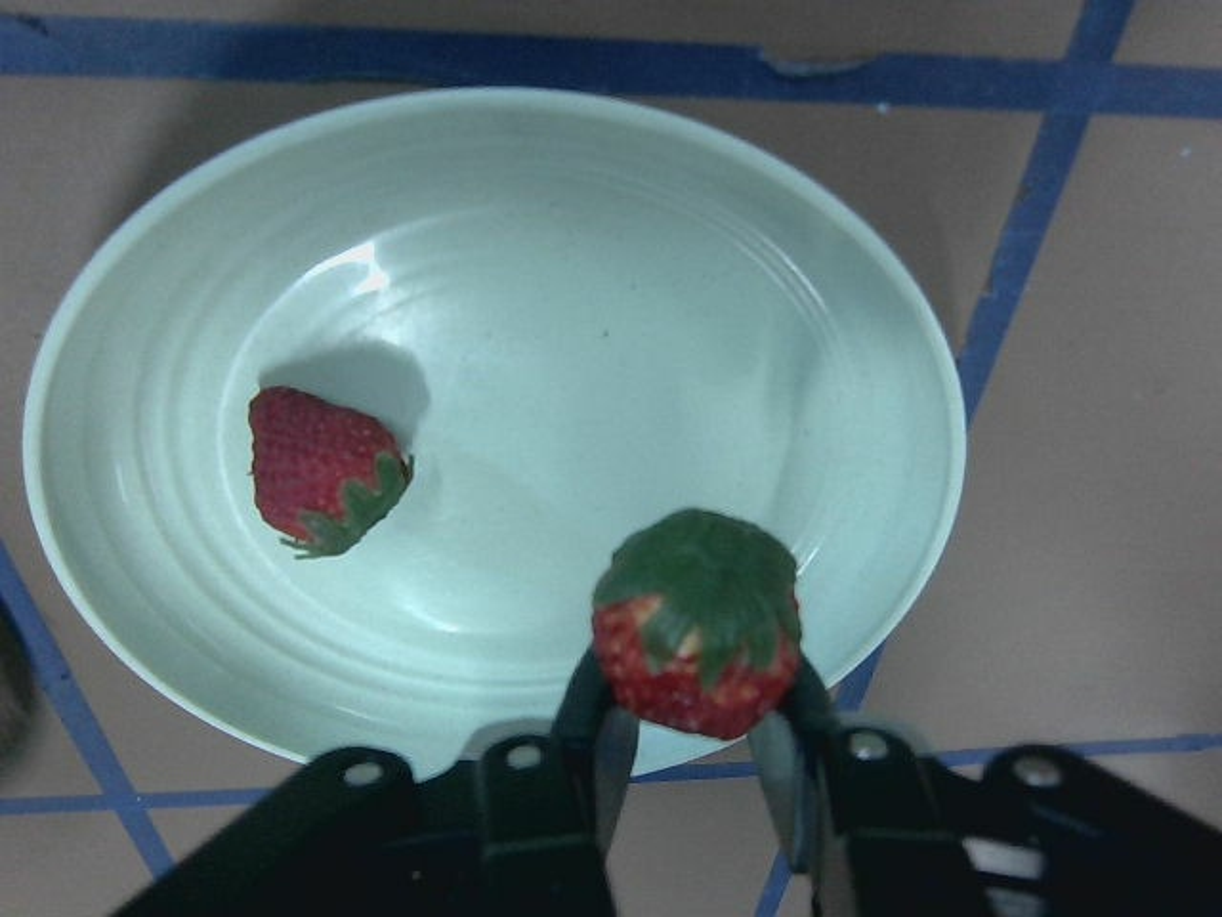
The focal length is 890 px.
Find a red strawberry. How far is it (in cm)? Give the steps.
Pixel: (329, 469)
Edge pixels: (252, 401), (373, 522)
Span in the image = sqrt((373 - 252)^2 + (522 - 401)^2) = 171 px
Physical span ≈ 3.6 cm
Distance = focal length * physical span / span in the image = 890 * 3.6 / 171 = 18.7 cm
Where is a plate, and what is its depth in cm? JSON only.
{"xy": [613, 319], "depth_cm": 18.6}
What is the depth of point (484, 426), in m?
0.200
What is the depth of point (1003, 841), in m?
0.093
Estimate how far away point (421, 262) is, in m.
0.171
